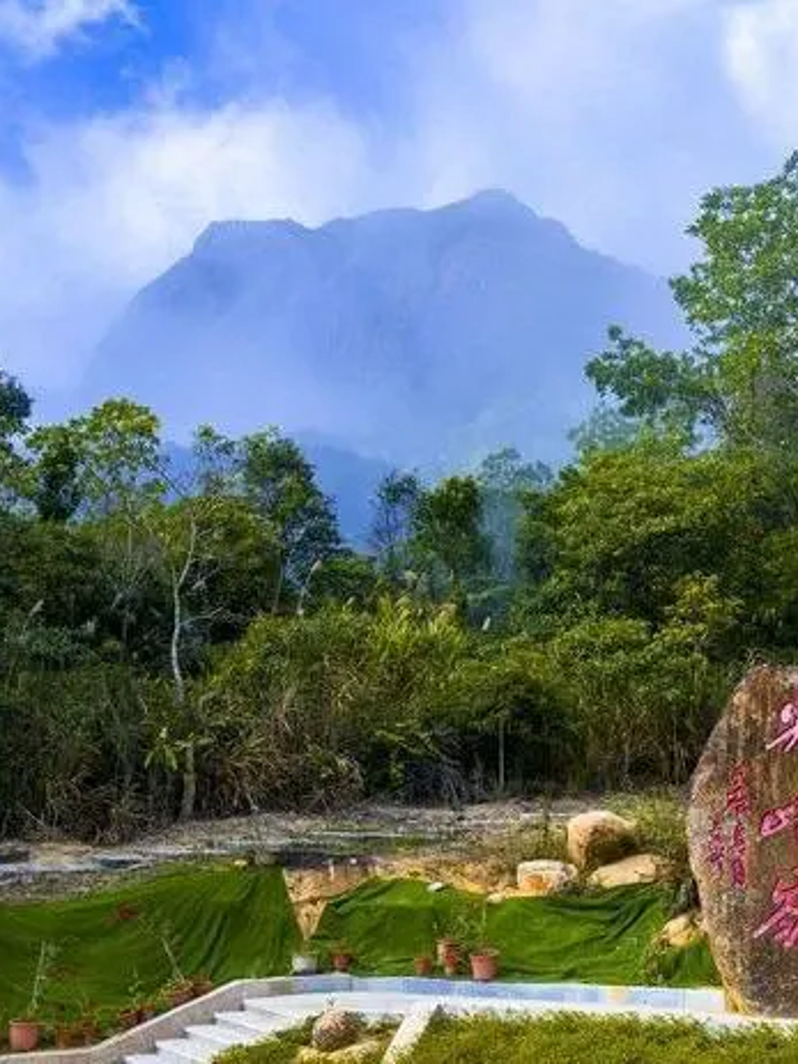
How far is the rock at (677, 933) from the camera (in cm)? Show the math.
Opposite edges: (657, 933), (704, 933)
True size ≈ 32.8 cm
Apparent size = 704 − 657 = 47 px
Focal length ≈ 1280 px
Distance = focal length × true size / apparent size = 1280 × 32.8 / 47 = 893.3 cm
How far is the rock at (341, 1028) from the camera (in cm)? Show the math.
Opposite edges: (311, 1029), (365, 1029)
True size ≈ 31.7 cm
Apparent size = 365 − 311 = 54 px
Distance = focal length × true size / apparent size = 1280 × 31.7 / 54 = 751.4 cm
